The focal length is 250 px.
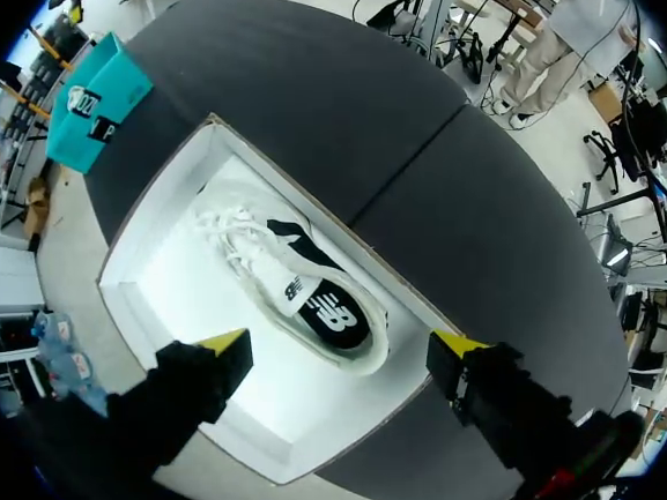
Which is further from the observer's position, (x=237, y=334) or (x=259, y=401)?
(x=259, y=401)

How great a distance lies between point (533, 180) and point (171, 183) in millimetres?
584

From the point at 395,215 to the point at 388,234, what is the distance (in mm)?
29

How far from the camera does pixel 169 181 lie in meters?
0.25

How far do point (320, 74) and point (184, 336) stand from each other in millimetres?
486

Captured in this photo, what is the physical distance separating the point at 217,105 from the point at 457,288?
1.619ft

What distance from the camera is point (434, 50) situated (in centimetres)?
82.2

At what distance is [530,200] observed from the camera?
31.8 cm

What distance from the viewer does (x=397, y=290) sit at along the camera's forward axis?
242 millimetres

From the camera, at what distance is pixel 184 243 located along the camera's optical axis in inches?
12.55

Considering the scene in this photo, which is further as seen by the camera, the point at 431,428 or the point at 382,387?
the point at 431,428

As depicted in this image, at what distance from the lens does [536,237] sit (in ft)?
1.02

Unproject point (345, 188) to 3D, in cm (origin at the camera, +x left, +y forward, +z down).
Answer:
(-1.6, 32.4, -8.3)

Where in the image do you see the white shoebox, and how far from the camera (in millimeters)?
(160, 312), 308 millimeters

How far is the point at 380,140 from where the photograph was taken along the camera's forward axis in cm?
33.0

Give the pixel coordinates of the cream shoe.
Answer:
(310, 301)

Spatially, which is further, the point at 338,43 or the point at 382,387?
the point at 338,43

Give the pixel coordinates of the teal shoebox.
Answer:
[102,98]

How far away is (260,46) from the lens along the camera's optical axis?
359 mm

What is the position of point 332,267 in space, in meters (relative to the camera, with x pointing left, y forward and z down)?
(0.001, 0.235, 0.017)
